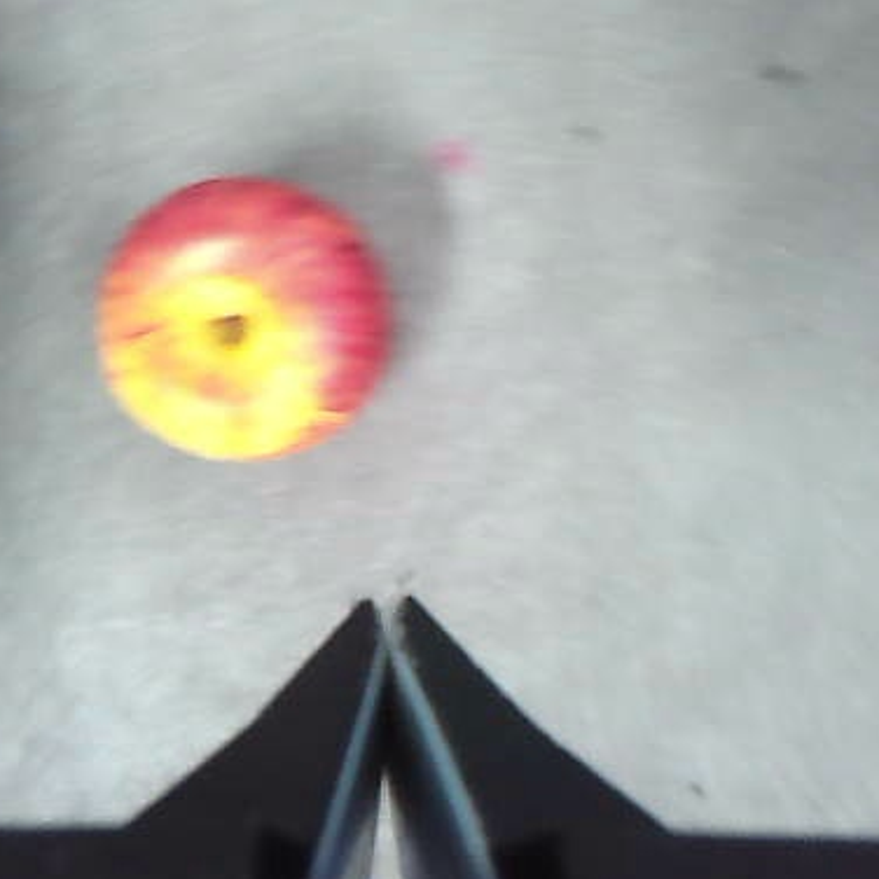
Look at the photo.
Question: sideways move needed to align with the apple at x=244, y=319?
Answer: 1.4 in to the left

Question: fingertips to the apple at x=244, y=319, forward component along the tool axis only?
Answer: 5.4 in

